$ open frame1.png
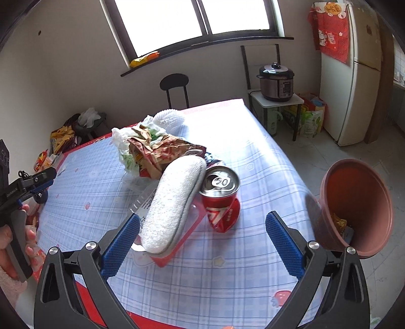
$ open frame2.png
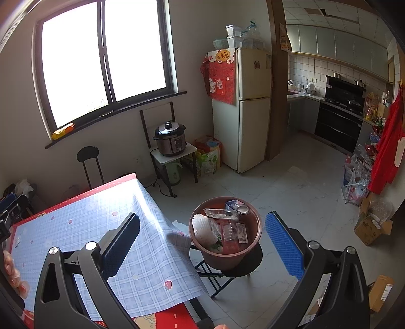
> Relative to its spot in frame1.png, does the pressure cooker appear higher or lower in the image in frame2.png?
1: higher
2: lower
2
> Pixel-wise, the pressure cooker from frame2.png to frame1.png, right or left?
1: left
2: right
2
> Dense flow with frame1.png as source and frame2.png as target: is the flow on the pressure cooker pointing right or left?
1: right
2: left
2
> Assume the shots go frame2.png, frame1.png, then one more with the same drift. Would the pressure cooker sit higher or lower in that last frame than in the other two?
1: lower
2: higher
2
